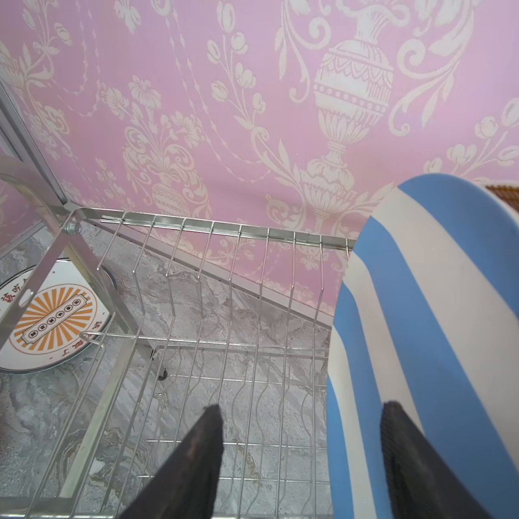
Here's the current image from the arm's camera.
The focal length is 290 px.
Query: you're the gripper. is the dish rack @ [228, 375] less than 91 cm from your fingertips?
Result: yes
